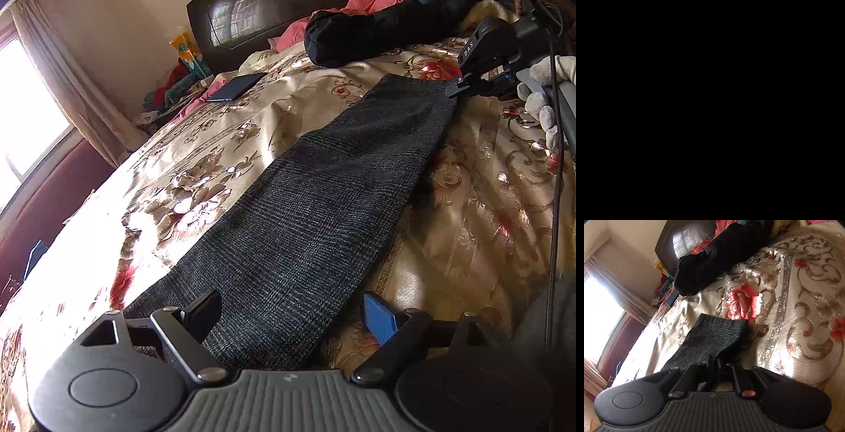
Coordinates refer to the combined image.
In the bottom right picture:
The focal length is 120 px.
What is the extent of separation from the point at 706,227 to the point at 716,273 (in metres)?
0.60

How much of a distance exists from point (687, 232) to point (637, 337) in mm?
1839

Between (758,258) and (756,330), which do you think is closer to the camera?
(756,330)

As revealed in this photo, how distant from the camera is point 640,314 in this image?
1.83m

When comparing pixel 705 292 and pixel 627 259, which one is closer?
pixel 705 292

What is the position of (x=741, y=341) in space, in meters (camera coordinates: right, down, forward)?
(0.037, 0.015, 0.157)

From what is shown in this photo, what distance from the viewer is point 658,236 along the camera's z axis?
1093mm

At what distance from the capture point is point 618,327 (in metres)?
1.76

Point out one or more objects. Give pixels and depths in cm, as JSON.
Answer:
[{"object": "pants", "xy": [712, 334], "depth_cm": 19.5}]

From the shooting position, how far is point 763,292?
0.19 m

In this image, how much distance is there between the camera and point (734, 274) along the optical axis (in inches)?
11.20

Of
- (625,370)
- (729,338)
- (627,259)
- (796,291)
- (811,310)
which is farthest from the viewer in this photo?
(627,259)

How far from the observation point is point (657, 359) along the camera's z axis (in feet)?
1.04

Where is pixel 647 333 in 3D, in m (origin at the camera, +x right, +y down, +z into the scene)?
(-0.428, 0.020, 0.718)

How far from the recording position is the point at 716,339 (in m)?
0.18

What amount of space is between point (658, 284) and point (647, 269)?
365 millimetres

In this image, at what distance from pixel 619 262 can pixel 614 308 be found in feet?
2.98

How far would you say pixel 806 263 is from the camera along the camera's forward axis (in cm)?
11.4
